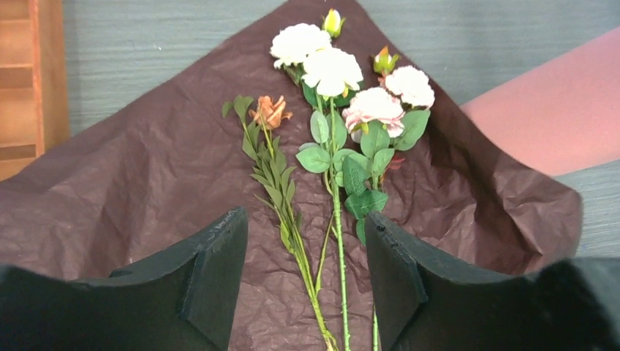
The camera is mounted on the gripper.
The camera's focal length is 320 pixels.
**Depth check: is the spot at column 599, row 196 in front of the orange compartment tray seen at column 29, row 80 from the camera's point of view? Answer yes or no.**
No.

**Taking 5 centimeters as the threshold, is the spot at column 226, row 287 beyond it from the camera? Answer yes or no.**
Yes.

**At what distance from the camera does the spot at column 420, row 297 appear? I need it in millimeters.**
Estimated at 73 millimeters.

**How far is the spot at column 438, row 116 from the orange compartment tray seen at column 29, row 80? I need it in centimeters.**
Roughly 47.5 centimeters in a straight line.

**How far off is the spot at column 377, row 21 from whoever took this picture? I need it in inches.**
The camera is 17.9 inches from the spot at column 377, row 21.

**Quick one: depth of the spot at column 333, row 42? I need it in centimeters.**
The depth is 43.2 centimeters.

